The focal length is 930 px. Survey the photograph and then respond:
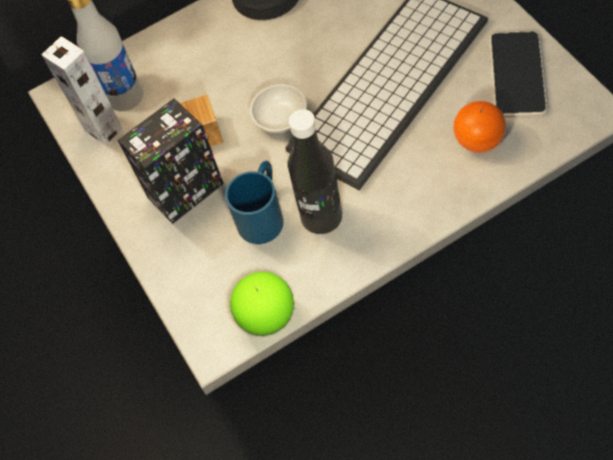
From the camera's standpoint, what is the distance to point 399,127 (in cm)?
134.6

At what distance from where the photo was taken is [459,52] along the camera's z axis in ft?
4.59

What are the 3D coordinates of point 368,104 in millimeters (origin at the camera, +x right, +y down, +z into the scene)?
(92, -185, 1372)

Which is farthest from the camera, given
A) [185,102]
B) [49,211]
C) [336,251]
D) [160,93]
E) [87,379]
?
[49,211]

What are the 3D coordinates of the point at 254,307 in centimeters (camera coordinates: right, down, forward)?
(-6.6, 9.8, 116.8)

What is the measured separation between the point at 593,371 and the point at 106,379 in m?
1.01

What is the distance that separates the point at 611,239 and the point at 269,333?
1071 millimetres

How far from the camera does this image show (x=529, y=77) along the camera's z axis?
1.37 m

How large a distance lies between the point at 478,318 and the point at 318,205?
2.706 feet

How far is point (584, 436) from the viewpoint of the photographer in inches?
70.78

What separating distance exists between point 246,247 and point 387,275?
202 millimetres

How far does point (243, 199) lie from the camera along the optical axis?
1299mm

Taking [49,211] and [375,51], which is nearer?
[375,51]

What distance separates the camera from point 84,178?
138.5 cm

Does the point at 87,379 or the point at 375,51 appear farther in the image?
the point at 87,379

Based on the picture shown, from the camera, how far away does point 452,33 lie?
55.65 inches

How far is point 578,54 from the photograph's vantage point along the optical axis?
2238 mm
